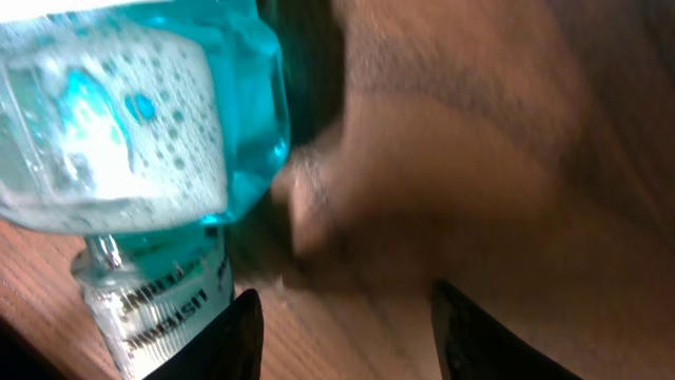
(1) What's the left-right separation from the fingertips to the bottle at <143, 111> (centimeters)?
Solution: 2.8 to the left
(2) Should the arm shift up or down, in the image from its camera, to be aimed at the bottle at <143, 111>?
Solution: up
